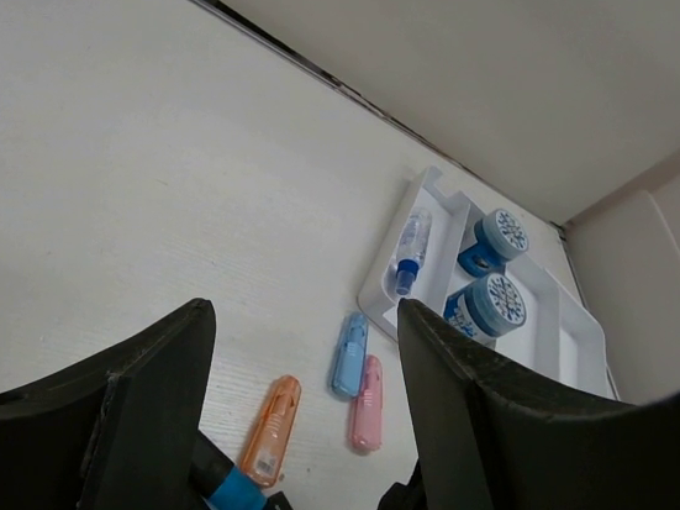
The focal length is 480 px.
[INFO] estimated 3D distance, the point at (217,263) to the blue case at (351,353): 14 centimeters
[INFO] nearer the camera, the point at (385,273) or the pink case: the pink case
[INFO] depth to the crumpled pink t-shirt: no crumpled pink t-shirt visible
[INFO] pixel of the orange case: (270,430)
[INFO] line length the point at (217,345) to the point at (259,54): 38 centimeters
